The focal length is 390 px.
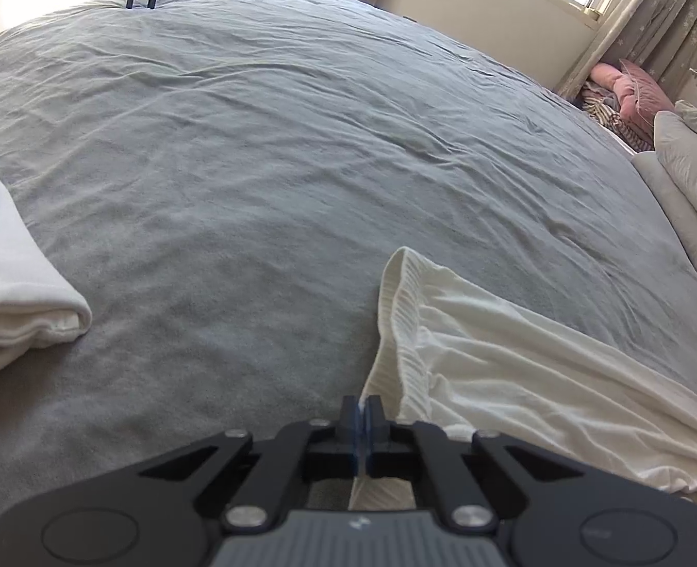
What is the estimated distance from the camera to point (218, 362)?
17.0 cm

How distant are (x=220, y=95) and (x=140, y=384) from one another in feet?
0.995

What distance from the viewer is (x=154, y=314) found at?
0.567 feet

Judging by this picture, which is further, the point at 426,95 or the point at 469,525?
the point at 426,95

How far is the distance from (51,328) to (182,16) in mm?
694

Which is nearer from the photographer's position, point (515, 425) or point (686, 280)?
point (515, 425)

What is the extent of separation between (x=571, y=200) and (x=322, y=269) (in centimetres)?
40.9

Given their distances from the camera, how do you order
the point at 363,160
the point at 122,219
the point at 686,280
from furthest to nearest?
the point at 686,280 → the point at 363,160 → the point at 122,219

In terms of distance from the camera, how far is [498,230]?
1.061ft

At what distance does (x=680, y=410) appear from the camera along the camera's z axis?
0.769 ft

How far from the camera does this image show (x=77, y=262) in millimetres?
176

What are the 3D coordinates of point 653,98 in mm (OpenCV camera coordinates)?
(1409, -908, 1218)

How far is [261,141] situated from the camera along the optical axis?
0.302 metres

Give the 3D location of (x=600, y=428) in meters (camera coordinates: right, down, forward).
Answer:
(0.167, 0.093, 0.202)

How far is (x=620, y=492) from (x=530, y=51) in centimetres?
250.3

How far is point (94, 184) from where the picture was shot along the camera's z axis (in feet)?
0.725

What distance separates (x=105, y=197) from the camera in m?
0.213

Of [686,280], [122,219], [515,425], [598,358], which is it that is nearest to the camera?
[515,425]

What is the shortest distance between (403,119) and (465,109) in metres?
0.202

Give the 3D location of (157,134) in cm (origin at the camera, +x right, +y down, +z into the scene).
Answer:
(-15.7, -12.5, 27.4)

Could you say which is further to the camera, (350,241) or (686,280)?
(686,280)

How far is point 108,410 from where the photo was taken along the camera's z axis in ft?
0.447

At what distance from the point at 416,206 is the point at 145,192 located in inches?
8.13
